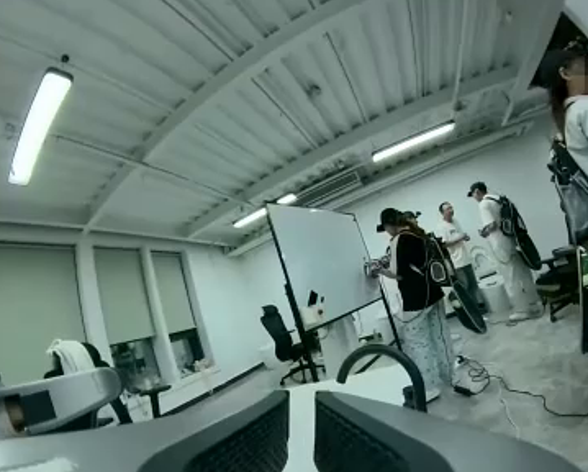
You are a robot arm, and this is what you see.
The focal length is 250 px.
Q1. Guess how far point (465, 249) is from the lens. Use feet.
A1. About 10.7 feet.

Q2. Guess how far point (108, 79) is from the lens. Use feet.
A2. About 4.8 feet.

Q3. Guess how far point (506, 218) is from the lens. Use feet.
A3. About 7.7 feet.

